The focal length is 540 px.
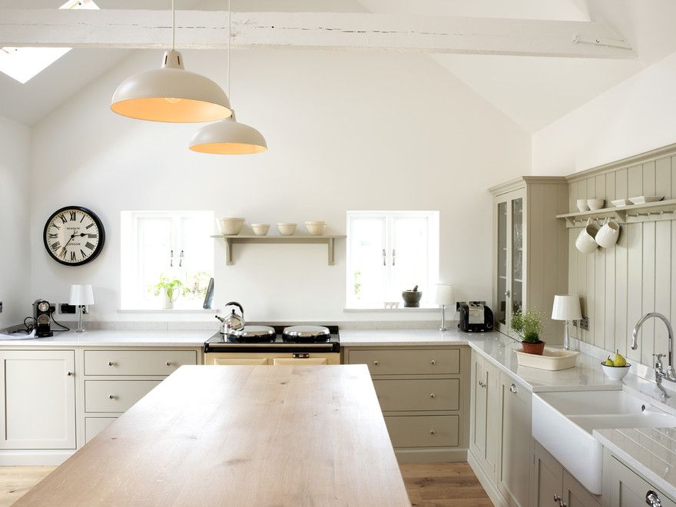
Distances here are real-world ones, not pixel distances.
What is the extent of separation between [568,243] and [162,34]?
9.29 feet

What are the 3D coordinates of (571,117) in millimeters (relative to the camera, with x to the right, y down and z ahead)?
(1614, -944, 3746)

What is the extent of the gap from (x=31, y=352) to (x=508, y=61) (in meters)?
3.89

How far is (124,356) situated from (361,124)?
99.3 inches

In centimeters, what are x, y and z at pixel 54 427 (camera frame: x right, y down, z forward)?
(-204, 125, 389)

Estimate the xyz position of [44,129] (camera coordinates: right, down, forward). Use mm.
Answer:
(-2338, -987, 4301)

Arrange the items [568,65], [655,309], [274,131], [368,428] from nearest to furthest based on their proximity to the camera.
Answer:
[368,428], [655,309], [568,65], [274,131]

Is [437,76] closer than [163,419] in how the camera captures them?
No

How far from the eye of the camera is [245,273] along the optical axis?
14.4 feet

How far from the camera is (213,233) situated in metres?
4.45

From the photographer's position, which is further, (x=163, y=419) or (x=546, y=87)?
(x=546, y=87)

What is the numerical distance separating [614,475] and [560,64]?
242 centimetres

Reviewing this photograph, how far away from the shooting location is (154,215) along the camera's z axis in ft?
14.8

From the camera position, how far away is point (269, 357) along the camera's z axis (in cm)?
385

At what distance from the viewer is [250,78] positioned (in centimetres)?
434

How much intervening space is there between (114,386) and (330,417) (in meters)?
2.43

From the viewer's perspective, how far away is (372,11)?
436 centimetres

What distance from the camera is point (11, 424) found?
3881mm

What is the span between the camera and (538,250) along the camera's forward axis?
3.66 meters

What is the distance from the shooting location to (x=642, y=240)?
2842 mm

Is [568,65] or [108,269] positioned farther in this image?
[108,269]

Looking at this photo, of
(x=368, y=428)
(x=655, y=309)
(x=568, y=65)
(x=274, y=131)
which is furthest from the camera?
(x=274, y=131)

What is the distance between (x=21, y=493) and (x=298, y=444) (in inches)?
106
